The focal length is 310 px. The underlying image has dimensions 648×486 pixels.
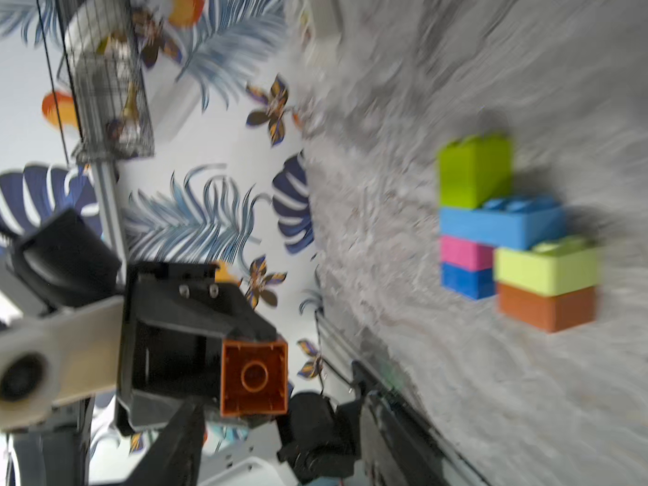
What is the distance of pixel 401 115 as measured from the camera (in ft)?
1.090

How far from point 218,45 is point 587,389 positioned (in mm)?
686

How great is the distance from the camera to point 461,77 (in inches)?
9.93

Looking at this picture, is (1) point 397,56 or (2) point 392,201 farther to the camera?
(2) point 392,201

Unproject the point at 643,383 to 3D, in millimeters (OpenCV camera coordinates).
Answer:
(157, 65, 180)

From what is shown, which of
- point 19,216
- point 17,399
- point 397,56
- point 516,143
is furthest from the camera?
point 19,216

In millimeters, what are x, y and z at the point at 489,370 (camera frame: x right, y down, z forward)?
(132, 96, 276)

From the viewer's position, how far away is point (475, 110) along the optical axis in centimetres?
24.4

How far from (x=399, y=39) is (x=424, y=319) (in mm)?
265

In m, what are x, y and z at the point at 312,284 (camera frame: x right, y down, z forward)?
(-0.033, 0.086, 0.714)

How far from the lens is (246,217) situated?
0.651 m

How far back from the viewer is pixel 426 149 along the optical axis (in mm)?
304

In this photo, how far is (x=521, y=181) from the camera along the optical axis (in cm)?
21.9

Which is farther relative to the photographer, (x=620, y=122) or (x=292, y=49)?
(x=292, y=49)

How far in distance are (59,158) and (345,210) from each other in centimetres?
52.9

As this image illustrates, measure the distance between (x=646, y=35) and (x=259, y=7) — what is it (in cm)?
62.8

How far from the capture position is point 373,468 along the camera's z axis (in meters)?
0.091

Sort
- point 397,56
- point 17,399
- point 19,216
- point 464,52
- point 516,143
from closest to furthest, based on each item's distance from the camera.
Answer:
point 17,399 < point 516,143 < point 464,52 < point 397,56 < point 19,216

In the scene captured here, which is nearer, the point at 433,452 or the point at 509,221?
the point at 509,221

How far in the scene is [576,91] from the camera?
0.601ft

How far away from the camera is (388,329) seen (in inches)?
17.11

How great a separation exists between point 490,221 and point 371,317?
0.977 ft

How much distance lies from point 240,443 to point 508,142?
1.289 ft
